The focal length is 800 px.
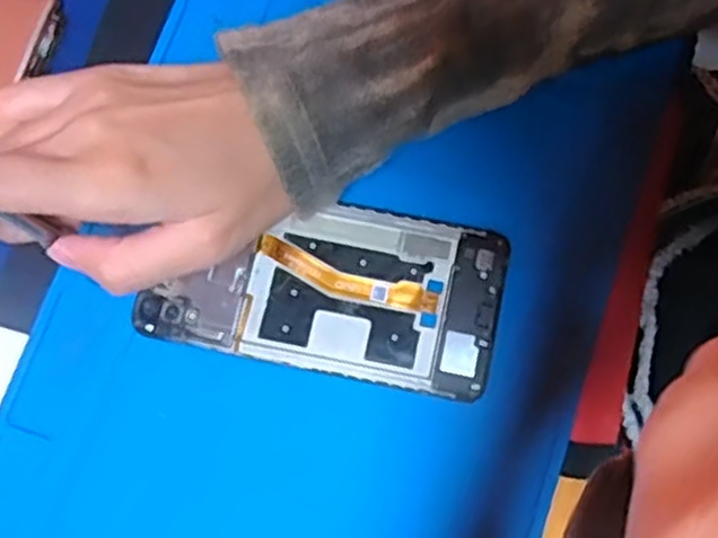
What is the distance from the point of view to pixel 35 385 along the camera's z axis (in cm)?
36.4

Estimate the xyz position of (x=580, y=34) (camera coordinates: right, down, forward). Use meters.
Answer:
(0.088, -0.093, 0.302)

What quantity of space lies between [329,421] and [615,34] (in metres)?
0.21

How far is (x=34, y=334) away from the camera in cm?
36.9

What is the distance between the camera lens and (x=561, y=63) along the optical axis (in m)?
0.31

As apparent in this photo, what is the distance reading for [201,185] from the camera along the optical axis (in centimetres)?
27.4

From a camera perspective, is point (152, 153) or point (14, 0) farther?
point (14, 0)

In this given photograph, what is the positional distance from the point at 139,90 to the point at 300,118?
0.183ft

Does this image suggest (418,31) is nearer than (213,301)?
Yes

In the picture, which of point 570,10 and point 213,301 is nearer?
point 570,10

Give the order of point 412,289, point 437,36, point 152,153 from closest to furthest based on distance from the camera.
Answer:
point 152,153 < point 437,36 < point 412,289

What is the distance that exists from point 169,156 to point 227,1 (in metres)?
0.13

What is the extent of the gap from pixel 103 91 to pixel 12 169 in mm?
47

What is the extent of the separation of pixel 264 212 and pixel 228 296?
6.7 centimetres

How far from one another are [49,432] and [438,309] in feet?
0.56

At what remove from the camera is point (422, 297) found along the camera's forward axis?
34.2 centimetres

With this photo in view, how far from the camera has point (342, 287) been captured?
0.35 metres

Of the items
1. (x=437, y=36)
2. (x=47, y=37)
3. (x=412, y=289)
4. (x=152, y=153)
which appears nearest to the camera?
(x=152, y=153)

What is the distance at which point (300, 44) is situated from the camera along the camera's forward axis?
0.30 metres

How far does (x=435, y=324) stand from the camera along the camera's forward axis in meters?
0.34

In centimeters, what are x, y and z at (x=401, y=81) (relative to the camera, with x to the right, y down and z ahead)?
(1.6, -7.0, 29.4)

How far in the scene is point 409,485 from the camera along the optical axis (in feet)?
1.17

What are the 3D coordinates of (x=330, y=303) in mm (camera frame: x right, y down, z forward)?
(-11, 14, 347)
